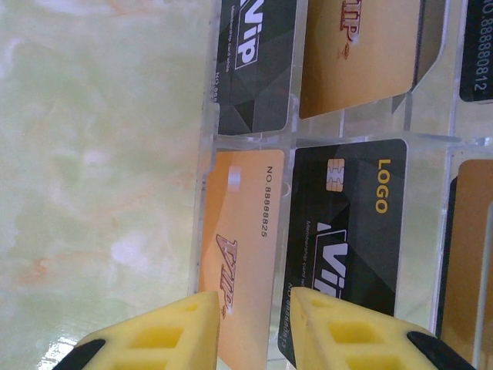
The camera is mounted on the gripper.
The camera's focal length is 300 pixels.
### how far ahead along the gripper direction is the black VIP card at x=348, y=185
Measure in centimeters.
Around 1.5cm.

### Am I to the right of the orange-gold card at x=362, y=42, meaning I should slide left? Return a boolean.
False

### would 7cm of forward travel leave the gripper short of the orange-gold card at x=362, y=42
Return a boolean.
False

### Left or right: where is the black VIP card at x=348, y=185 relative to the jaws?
Right.

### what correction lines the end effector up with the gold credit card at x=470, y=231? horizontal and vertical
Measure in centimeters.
Right by 6.0cm, up by 2.6cm.

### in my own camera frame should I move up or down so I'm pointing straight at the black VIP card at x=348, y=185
Up.

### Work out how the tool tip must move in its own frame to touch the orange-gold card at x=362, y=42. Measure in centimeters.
Right by 3.5cm, up by 7.4cm, forward by 3.7cm.

